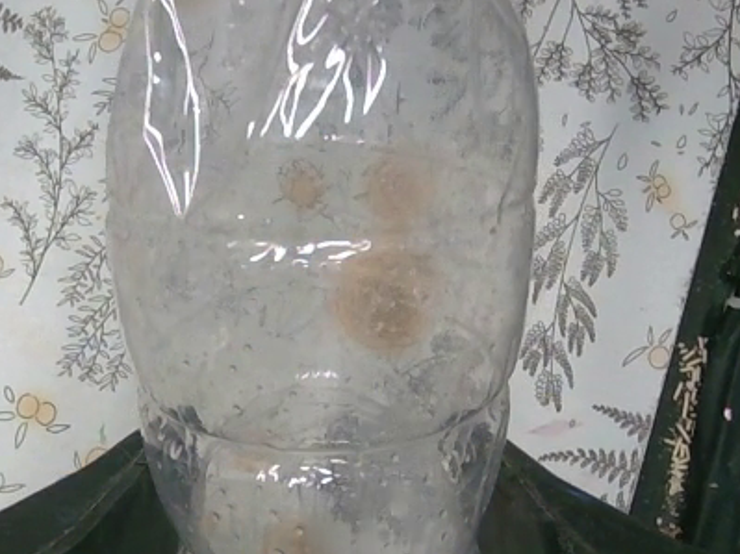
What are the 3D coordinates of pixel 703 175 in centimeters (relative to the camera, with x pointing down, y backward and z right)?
(-3.8, -28.5, 12.6)

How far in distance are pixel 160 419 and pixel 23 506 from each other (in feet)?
0.070

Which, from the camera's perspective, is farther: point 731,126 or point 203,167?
point 731,126

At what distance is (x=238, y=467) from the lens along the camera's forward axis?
0.279 feet

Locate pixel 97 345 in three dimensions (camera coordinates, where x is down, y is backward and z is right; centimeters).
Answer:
(2.7, -27.7, -10.6)

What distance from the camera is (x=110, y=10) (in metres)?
0.299

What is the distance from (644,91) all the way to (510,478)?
8.91 inches

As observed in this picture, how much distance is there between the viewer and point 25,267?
0.926 ft

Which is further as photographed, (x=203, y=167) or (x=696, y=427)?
(x=696, y=427)

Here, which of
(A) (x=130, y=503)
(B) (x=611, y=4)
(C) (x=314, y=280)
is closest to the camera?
(C) (x=314, y=280)

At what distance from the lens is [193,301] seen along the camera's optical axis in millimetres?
83

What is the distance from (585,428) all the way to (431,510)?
197mm

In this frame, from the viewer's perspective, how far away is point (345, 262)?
0.078 meters

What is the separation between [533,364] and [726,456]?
8.0 cm

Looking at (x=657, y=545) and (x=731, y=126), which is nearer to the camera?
(x=657, y=545)

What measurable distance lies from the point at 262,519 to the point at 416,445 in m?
0.021

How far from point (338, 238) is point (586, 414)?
217 millimetres

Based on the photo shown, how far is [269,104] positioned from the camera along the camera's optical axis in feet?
0.257

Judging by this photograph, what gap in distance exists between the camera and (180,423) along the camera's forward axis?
9.0 cm

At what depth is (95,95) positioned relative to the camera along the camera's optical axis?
29.3cm

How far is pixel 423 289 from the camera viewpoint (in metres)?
0.080

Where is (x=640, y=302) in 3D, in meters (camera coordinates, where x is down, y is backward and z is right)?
(0.010, -0.277, 0.101)

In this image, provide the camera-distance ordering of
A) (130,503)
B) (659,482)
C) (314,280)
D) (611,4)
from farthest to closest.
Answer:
(611,4), (659,482), (130,503), (314,280)
